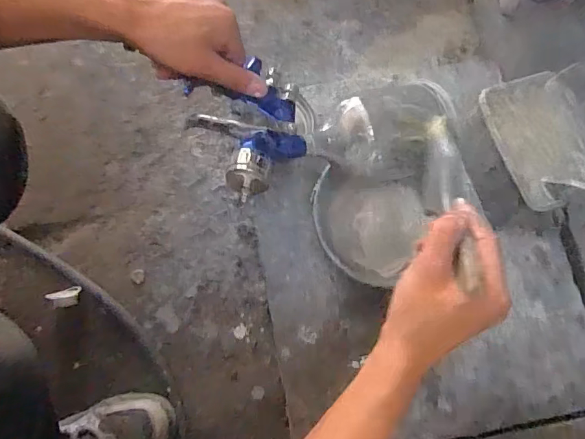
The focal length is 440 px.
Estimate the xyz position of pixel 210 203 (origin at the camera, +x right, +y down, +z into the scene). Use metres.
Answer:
(-0.121, -0.023, 0.667)

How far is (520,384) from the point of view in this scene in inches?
20.84

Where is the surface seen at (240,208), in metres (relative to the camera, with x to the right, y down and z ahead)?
(-0.077, -0.016, 0.660)

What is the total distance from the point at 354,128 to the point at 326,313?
238 mm

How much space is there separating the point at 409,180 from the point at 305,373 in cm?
26.8

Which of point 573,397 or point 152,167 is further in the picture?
point 152,167

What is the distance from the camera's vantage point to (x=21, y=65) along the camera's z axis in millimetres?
716

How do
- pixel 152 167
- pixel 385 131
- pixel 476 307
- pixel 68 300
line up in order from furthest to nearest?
pixel 152 167 > pixel 68 300 > pixel 385 131 > pixel 476 307

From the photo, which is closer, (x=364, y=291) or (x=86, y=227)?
(x=364, y=291)

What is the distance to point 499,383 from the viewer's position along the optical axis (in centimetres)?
52.9

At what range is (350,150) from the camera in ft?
1.34

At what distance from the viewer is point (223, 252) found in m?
0.65

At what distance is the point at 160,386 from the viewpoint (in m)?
0.59

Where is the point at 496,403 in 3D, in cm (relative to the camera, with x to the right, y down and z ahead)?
(24.9, 22.4, 52.5)

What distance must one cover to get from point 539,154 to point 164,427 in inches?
21.62

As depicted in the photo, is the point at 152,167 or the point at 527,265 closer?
the point at 527,265

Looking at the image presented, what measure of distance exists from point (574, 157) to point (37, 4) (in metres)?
0.53

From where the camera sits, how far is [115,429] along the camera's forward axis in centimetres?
53.1

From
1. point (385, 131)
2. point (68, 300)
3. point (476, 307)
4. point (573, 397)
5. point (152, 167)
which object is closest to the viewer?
point (476, 307)

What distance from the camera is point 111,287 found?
0.64 meters

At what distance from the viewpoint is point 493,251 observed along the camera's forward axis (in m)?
0.32

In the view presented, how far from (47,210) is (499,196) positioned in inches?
24.89

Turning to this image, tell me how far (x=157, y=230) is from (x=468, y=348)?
45.8 centimetres
